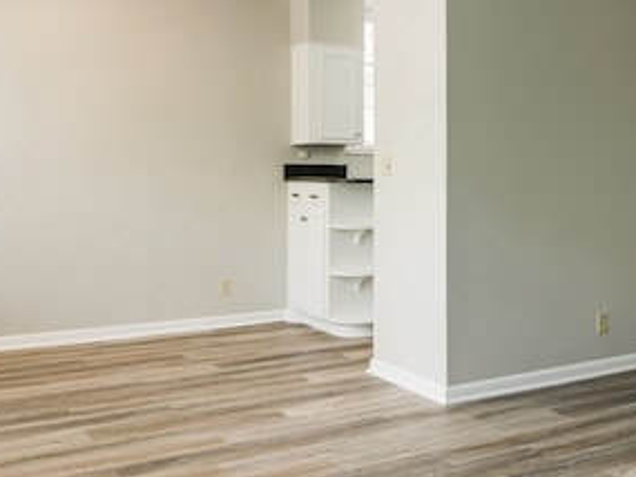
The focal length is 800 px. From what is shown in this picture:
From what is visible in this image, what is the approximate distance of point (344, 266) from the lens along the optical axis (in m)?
5.55

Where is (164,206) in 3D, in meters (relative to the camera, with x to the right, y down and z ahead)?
(-1.03, -0.23, 5.71)

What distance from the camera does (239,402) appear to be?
4075 mm

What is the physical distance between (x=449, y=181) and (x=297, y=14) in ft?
8.65

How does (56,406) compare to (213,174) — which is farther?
(213,174)

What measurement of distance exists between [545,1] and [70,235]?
3328mm

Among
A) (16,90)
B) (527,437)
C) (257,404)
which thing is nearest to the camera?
(527,437)

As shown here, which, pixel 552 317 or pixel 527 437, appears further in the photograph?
pixel 552 317

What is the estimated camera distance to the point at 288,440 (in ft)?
11.4

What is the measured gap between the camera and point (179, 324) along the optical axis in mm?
5786

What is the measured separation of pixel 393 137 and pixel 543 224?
927 millimetres

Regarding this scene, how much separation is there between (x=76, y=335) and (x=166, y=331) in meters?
0.57

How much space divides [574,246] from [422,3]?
1.54 m

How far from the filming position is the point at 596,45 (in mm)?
4249

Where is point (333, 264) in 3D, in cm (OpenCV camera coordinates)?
(12, 17, 553)

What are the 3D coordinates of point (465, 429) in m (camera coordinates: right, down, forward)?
(0.66, 0.84, 3.54)

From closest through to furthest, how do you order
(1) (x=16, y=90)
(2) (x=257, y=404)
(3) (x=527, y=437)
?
(3) (x=527, y=437) → (2) (x=257, y=404) → (1) (x=16, y=90)

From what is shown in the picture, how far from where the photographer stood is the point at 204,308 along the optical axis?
5872 millimetres

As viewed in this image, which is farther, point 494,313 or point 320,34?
point 320,34

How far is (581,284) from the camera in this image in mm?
4278

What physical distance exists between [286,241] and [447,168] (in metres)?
2.43

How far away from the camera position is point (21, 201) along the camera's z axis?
5310 mm

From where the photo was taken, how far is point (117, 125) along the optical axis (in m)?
5.53
